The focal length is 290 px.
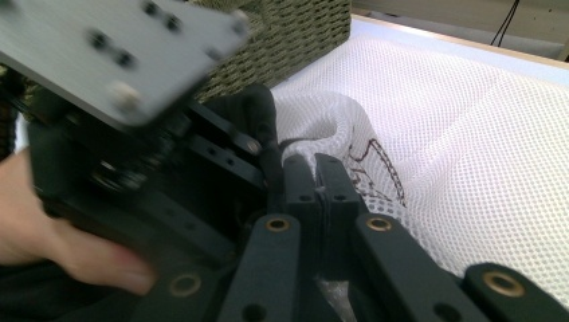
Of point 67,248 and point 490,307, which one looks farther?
point 67,248

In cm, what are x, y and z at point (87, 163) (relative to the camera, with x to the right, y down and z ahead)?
(-5.8, 0.1, 8.6)

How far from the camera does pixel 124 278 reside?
3.66 inches

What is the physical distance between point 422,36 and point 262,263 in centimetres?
41.6

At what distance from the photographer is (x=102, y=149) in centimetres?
8.4

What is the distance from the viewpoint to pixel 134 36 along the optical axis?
62 mm

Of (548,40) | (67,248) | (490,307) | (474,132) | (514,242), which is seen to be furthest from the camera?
(548,40)

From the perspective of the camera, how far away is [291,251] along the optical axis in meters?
0.08

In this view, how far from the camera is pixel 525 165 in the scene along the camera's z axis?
232 millimetres

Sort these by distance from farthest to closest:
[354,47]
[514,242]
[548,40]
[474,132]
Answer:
[548,40], [354,47], [474,132], [514,242]

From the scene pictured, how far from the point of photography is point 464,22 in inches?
50.63

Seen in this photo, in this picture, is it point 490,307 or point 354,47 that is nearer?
point 490,307

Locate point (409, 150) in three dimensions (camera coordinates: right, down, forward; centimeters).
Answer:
(11.3, -0.9, 26.0)

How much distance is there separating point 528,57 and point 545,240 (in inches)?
9.66

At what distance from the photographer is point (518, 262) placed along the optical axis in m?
0.18

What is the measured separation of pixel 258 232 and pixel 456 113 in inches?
10.81

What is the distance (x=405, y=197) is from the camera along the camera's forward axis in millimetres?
224

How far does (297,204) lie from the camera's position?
0.10 m

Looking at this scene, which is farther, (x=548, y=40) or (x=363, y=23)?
(x=548, y=40)

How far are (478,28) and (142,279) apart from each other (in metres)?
1.60

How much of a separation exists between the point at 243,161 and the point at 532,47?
155.6cm

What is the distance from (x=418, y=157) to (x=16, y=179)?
0.858 feet

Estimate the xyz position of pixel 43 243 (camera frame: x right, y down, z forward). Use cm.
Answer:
(-8.1, 2.8, 9.7)
